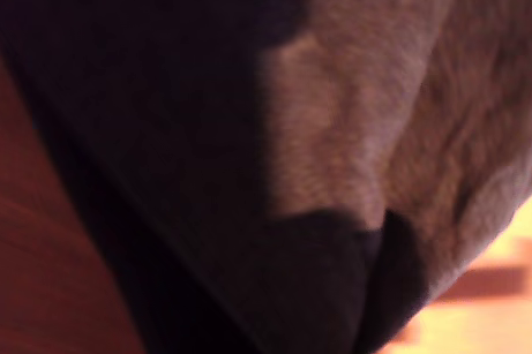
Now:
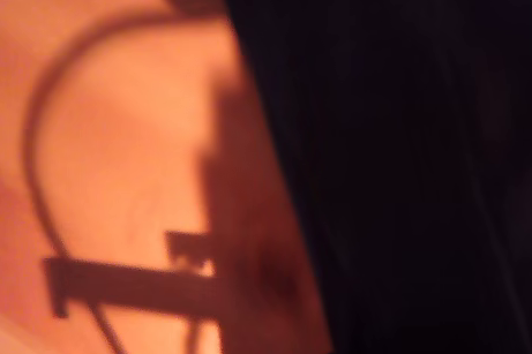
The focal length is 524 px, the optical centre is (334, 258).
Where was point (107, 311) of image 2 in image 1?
out of view
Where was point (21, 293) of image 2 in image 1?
out of view
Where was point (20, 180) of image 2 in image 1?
out of view
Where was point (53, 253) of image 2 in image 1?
out of view
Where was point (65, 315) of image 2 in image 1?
out of view
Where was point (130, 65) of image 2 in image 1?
out of view
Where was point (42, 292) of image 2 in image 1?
out of view
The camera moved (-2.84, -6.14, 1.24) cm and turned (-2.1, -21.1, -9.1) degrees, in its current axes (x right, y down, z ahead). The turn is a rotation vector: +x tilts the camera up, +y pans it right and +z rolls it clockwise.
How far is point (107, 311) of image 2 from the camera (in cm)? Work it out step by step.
In image 1: out of view, so can't triangulate
Depth by eye ≈ 15.0 cm
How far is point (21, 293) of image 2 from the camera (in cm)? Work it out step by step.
In image 1: out of view, so can't triangulate
Depth by eye ≈ 15.5 cm
